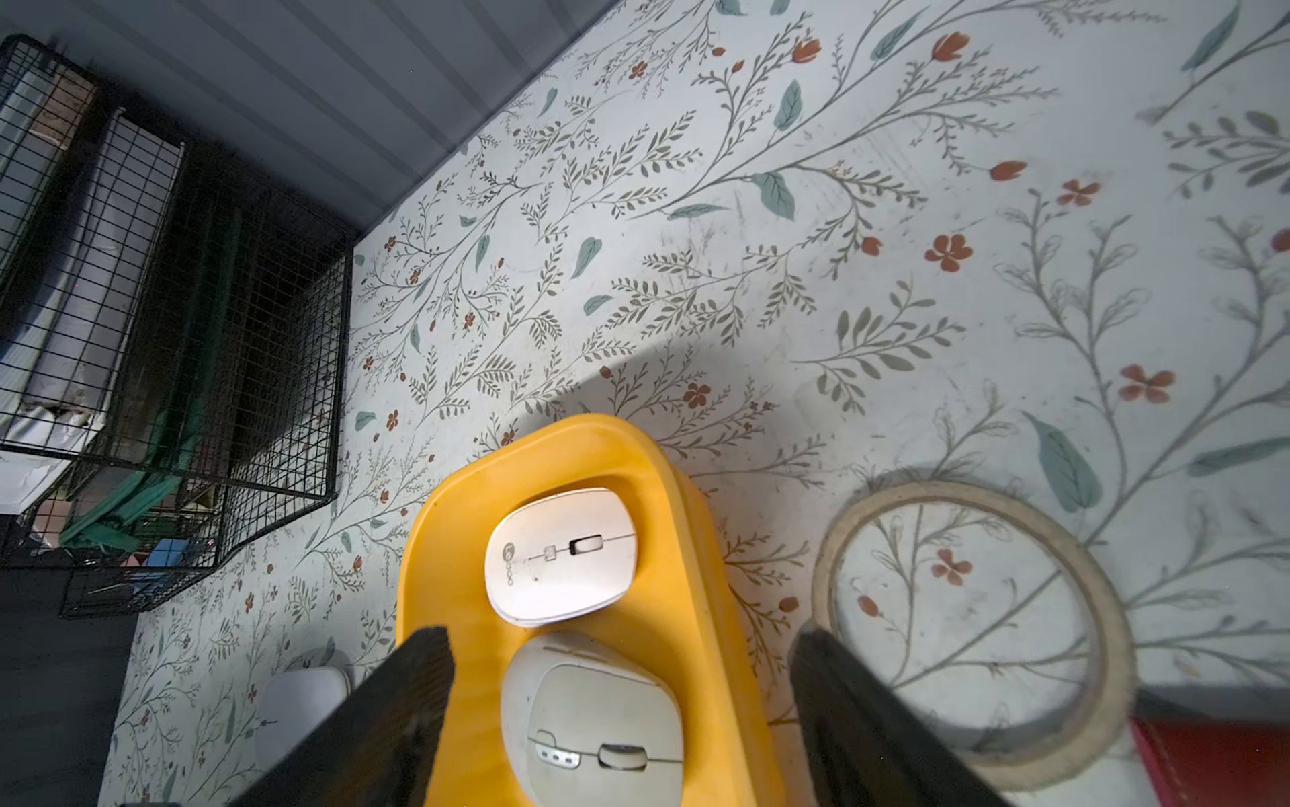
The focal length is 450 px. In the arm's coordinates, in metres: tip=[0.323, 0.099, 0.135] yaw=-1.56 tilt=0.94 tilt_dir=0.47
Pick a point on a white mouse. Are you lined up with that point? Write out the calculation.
White mouse: at (562, 547)
Where the gripper would land if it went straight down: (777, 612)
Gap right in the image ≈ -0.097 m
Gap up in the image ≈ 0.025 m
Image right, in the arm's axes = (cos(yaw), sin(yaw)) = (cos(-1.56), sin(-1.56)) = (0.011, -1.000)
Image up, in the arm's axes = (-sin(yaw), cos(yaw)) = (1.000, 0.011)
Move = gap right × image right + gap up × image up = -0.097 × (0.011, -1.000) + 0.025 × (1.000, 0.011) = (0.024, 0.097) m
Goal = tip + move = (0.323, 0.099) + (0.024, 0.097) = (0.347, 0.196) m
Length of the move = √(0.024² + 0.097²) = 0.100 m
Lined up (within 0.02 m)? 0.100 ≥ 0.02, so no
